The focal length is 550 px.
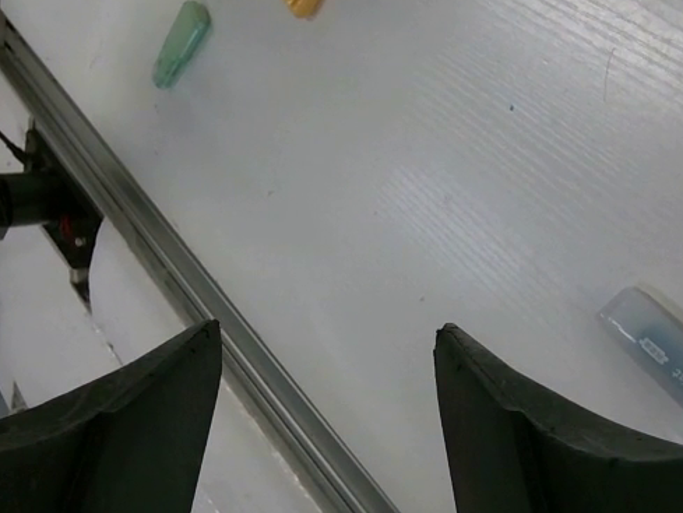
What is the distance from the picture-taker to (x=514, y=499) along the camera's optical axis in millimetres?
76

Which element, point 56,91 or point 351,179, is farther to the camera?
point 56,91

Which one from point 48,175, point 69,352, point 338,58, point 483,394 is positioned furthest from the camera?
point 69,352

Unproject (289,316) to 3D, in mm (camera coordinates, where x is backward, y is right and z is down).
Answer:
(-413, -39, 45)

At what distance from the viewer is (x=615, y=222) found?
0.245 m

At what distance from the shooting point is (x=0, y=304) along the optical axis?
924mm

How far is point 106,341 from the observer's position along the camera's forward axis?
646 millimetres

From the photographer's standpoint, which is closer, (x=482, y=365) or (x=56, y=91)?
(x=482, y=365)

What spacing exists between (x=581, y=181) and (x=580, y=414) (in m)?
0.192

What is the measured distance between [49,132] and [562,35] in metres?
0.606

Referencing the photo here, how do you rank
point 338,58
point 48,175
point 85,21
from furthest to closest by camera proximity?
point 48,175 > point 85,21 > point 338,58

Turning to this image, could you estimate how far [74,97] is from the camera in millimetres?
598

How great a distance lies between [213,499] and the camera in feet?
1.759

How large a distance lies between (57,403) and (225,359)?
0.404 meters

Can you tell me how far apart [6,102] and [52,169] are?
16.9 cm

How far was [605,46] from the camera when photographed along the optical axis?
0.236 metres

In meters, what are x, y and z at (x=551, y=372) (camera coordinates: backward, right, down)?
(-0.278, 0.107, 0.059)

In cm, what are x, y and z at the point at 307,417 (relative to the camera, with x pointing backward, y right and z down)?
(-41.9, -2.6, 12.3)

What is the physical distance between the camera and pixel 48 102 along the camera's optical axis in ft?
2.207

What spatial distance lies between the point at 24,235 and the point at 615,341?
78.9cm

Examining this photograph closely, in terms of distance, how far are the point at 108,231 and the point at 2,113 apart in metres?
0.318

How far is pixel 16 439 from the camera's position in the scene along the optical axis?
0.231 ft

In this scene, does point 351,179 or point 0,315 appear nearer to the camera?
point 351,179
